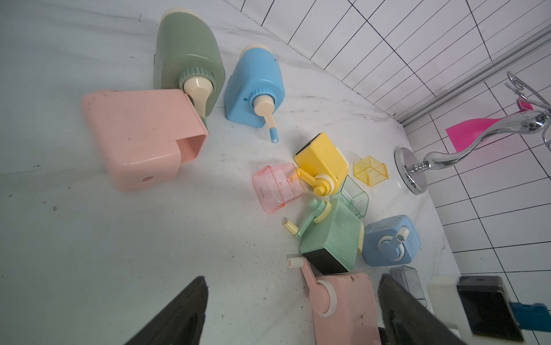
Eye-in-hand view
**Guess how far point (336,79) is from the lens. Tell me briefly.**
Close to 22.2 inches.

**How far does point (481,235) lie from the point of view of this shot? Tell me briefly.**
Somewhere near 22.6 inches.

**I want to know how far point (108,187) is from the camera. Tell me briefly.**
Maybe 6.5 inches.

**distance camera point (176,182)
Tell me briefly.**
Close to 7.9 inches.

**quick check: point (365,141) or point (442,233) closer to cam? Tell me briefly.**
Looks like point (365,141).

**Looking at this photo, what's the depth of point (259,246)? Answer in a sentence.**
I'd estimate 9.1 inches.

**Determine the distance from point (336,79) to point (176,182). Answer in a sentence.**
I get 20.5 inches.

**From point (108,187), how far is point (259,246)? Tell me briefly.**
~6.1 inches

